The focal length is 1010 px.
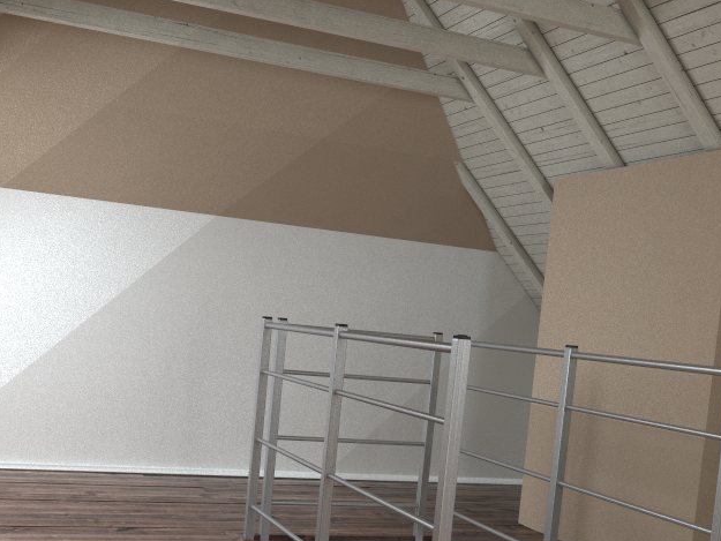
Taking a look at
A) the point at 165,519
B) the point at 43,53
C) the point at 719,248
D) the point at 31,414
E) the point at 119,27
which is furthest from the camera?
the point at 31,414

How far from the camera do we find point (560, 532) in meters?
4.17

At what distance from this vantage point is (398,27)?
154 inches

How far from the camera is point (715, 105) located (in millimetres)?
3561

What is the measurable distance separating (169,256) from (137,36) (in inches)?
47.0

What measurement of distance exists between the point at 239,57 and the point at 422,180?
4.31 ft

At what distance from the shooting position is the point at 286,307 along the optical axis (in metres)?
5.22

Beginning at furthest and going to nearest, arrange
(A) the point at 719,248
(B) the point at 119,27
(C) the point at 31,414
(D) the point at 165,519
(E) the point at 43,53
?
(C) the point at 31,414 > (E) the point at 43,53 > (B) the point at 119,27 > (D) the point at 165,519 > (A) the point at 719,248

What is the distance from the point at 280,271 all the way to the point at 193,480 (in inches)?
45.2

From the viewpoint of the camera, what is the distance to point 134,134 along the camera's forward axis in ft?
15.6

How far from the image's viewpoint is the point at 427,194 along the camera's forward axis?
17.5 feet

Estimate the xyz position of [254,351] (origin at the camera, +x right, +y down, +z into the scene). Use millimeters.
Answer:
(-540, 412, 5154)

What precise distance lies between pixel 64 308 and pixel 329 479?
7.59 ft

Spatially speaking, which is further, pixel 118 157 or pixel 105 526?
pixel 118 157

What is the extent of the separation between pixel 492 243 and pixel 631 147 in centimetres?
162

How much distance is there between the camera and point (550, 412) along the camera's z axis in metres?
4.35

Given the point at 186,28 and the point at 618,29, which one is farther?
the point at 186,28

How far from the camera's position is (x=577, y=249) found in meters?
4.33

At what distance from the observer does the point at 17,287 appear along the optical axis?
474 centimetres

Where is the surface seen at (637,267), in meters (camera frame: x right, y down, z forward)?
(1.06, -0.01, 3.92)

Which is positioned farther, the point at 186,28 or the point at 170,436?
the point at 170,436

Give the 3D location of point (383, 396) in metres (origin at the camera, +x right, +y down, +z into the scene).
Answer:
(0.12, 0.67, 5.41)

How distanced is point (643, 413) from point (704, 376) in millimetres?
349
